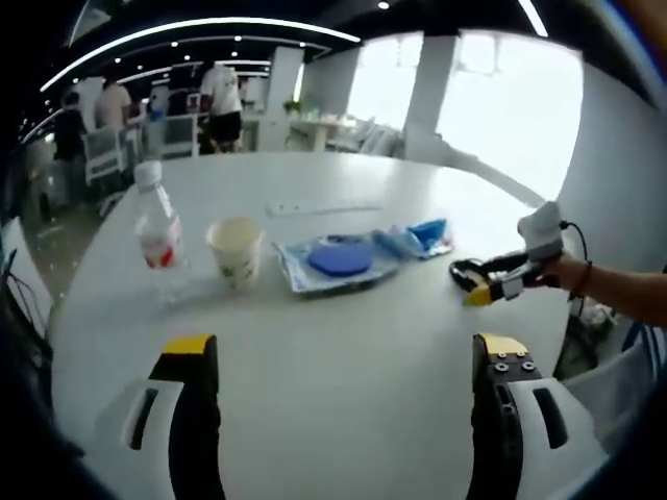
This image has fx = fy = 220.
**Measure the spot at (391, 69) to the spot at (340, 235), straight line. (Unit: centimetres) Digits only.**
385.1

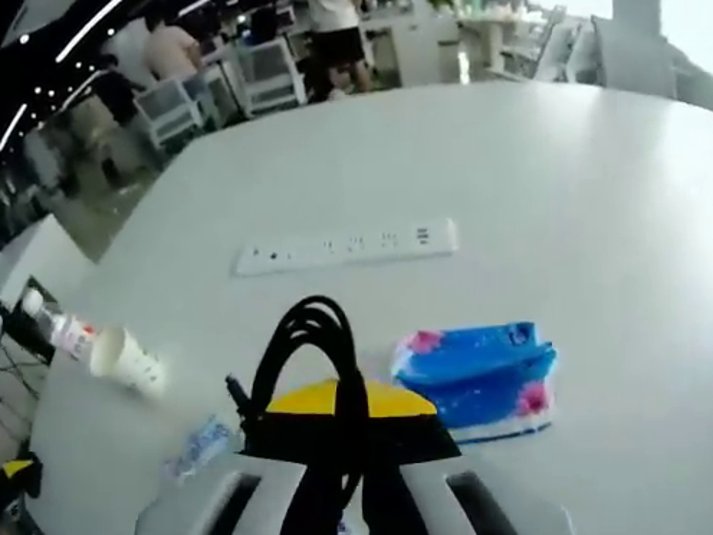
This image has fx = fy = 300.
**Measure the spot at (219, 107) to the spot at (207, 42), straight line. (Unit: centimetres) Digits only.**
81.8

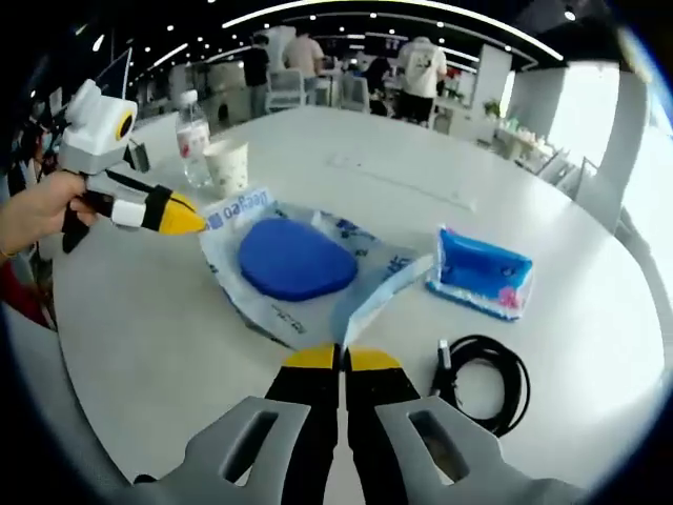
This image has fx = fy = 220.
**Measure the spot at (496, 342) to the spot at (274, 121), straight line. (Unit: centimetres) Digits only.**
82.9

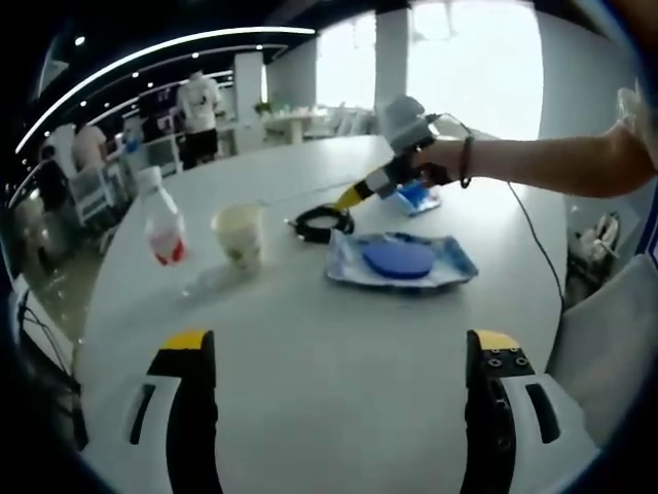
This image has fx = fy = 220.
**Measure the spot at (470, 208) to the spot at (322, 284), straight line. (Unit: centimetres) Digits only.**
42.5

